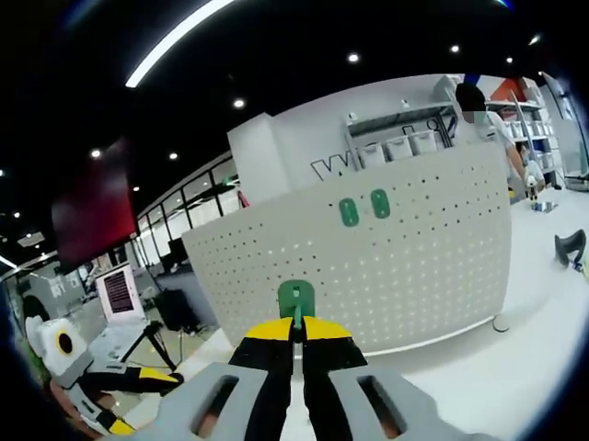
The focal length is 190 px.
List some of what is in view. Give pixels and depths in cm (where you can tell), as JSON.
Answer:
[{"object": "green hook assembly", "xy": [296, 299], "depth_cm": 12.7}, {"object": "floor", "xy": [134, 405]}, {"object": "stand", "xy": [149, 330], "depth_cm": 49.6}]

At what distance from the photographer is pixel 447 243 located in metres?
0.252

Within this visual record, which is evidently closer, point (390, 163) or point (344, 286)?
point (390, 163)

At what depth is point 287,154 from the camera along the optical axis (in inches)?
108.43

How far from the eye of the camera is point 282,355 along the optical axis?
2.66 inches

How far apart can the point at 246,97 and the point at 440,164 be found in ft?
10.183

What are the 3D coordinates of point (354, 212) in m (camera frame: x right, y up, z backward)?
(0.088, 0.022, -0.292)

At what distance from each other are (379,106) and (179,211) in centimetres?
475.5

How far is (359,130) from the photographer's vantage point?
2140 millimetres

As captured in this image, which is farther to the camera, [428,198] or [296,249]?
[296,249]

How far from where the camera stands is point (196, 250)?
1.378ft

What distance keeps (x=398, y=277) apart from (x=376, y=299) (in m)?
0.055

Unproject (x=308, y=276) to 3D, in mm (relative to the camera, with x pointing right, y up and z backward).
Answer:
(20, -88, -340)

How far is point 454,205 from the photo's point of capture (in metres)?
0.237

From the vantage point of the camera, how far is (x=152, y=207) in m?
4.505

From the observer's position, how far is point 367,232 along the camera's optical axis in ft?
0.960

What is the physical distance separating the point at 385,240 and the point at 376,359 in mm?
264

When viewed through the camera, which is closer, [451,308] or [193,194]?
[451,308]
